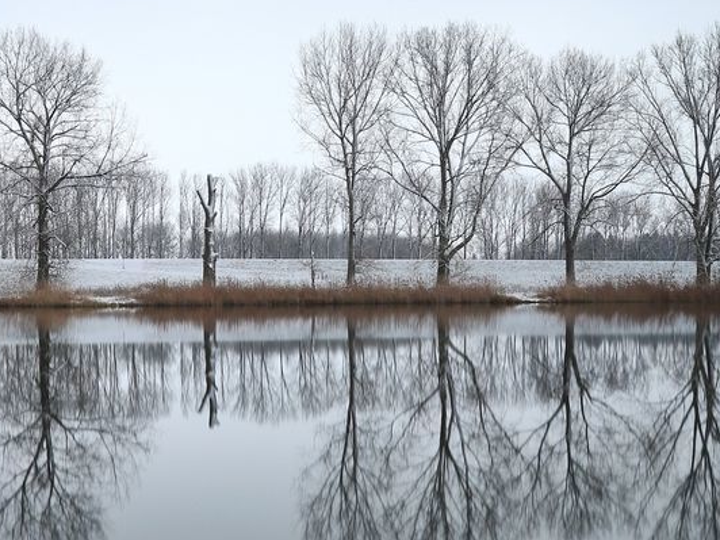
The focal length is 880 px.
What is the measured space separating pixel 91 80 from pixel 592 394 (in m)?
25.6

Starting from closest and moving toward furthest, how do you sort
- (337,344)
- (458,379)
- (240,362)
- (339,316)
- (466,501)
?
(466,501), (458,379), (240,362), (337,344), (339,316)

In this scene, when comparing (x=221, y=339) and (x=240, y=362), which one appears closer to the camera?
(x=240, y=362)

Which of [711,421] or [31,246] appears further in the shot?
[31,246]

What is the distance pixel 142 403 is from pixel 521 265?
45.9 meters

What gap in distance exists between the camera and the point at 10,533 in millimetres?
4214

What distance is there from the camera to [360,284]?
1223 inches

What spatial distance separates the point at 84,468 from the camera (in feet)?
18.8

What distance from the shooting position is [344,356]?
44.3 ft

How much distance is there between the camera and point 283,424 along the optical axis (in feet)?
25.4

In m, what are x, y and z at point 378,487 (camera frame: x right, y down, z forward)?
(0.10, 1.35, 5.43)

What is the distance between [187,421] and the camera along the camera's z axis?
25.5 ft

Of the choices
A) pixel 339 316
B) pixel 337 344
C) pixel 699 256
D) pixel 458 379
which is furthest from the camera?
pixel 699 256

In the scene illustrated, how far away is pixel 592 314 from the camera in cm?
2626

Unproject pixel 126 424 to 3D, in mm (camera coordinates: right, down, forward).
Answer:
(-2066, 1367, 7478)

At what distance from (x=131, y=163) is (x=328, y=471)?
2691 centimetres

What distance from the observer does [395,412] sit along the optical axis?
824cm

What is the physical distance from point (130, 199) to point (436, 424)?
7383 centimetres

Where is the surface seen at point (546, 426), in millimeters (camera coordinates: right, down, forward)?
(1518, 1331, 7664)

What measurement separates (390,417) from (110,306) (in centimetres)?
2072

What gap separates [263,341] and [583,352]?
5.52 metres

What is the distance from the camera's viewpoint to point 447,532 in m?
4.55

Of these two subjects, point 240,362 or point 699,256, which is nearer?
point 240,362
